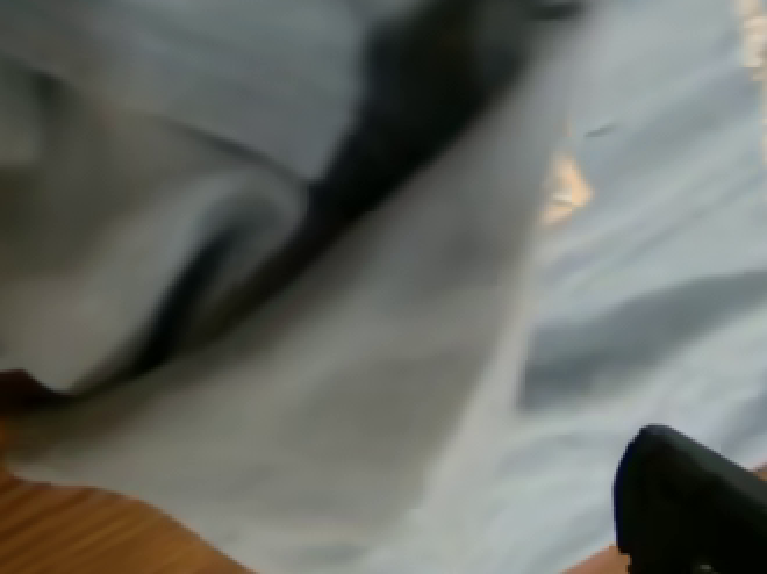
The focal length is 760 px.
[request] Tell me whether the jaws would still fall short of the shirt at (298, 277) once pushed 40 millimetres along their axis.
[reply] yes
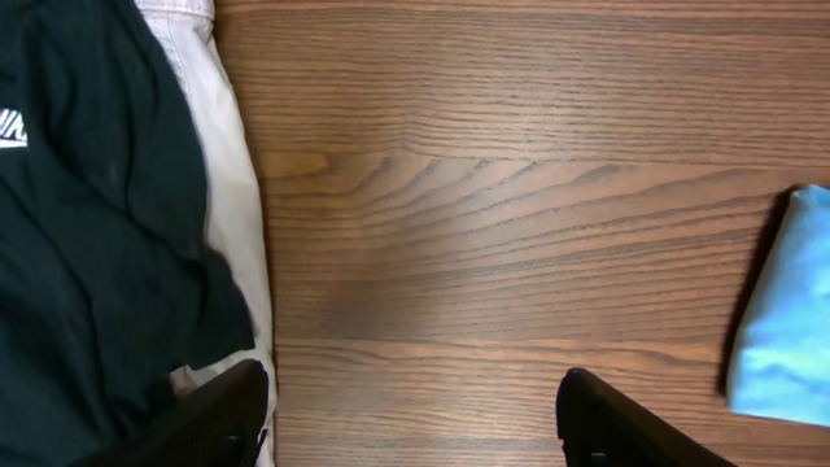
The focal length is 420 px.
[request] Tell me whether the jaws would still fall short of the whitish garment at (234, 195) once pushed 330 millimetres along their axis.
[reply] no
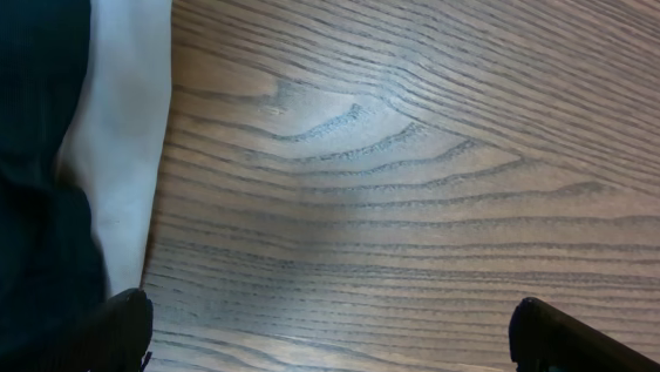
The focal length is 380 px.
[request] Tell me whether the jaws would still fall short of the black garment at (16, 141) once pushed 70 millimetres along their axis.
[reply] no
